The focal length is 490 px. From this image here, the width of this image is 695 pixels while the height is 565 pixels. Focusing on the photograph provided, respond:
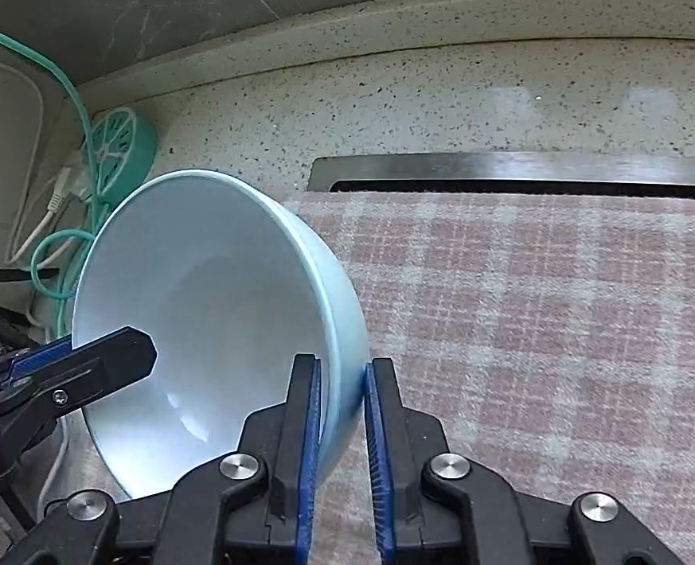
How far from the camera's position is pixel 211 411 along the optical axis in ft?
0.552

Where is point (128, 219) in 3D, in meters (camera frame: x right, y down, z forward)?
(-0.075, -0.021, 0.157)

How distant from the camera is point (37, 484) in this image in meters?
0.421

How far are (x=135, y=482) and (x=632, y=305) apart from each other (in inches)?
9.03

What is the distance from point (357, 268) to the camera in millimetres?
293

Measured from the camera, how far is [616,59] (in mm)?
275

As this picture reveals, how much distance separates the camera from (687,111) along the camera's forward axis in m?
0.245

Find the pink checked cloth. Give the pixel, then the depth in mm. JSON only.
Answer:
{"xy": [613, 364], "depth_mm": 213}

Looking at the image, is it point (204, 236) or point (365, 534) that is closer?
point (204, 236)

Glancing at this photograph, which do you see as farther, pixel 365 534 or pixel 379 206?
pixel 379 206

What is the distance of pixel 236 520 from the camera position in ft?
0.237

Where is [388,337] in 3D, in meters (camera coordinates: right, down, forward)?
(0.023, 0.030, 0.273)

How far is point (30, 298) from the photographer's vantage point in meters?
0.515

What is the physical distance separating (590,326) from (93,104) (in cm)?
59.9

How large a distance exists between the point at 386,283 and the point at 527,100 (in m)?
0.159

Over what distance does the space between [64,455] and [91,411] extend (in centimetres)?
36.4

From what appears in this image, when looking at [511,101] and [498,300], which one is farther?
[511,101]

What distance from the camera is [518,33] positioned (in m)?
0.303
